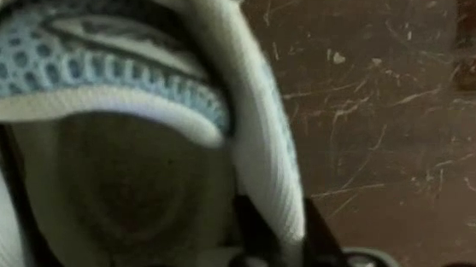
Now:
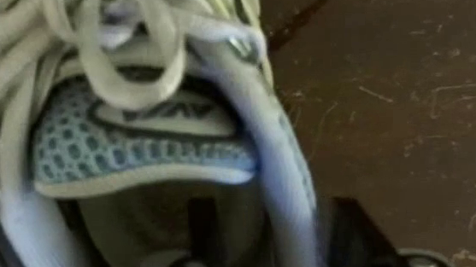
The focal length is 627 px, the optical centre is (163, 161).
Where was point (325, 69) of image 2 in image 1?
out of view
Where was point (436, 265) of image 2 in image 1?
on the gripper
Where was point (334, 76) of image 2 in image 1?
out of view
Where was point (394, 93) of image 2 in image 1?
out of view
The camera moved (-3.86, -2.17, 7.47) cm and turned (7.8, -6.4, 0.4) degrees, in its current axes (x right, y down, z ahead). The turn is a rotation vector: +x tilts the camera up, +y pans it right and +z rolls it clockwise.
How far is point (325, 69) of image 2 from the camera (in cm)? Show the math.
Same point in image 1: out of view, so can't triangulate
Depth: about 24.5 cm
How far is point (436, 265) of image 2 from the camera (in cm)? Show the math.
Same point in image 1: it moves with the camera, so can't triangulate
Depth: about 12.8 cm
